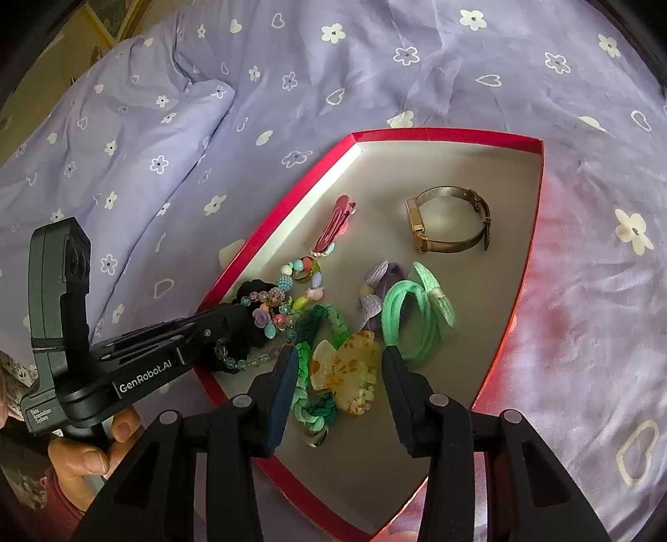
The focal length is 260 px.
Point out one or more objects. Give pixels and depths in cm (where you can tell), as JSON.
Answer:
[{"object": "gold watch", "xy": [450, 225], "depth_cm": 16.7}, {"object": "red-rimmed tray", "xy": [287, 200], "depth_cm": 23.8}, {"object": "pillow", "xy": [125, 138]}]

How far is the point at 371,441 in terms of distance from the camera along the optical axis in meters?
0.113

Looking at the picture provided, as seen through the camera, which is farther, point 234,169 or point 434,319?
point 234,169

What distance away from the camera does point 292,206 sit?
0.243 meters

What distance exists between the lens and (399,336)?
13.4 cm

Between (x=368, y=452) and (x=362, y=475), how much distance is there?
1.4 cm

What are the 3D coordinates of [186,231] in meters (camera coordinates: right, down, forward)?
(-0.238, -0.086, 0.345)

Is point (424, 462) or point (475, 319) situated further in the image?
point (475, 319)

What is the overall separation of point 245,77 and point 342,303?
627 millimetres

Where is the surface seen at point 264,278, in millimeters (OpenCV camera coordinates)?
(-67, -7, 225)

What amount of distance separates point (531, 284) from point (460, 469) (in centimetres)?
11.8

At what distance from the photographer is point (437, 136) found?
0.670ft

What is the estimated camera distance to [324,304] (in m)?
0.168

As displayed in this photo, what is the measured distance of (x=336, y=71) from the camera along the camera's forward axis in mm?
328

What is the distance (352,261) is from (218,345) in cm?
11.7

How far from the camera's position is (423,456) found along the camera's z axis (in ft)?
0.212

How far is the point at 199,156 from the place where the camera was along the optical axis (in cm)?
50.3

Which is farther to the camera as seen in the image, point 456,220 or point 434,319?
point 456,220
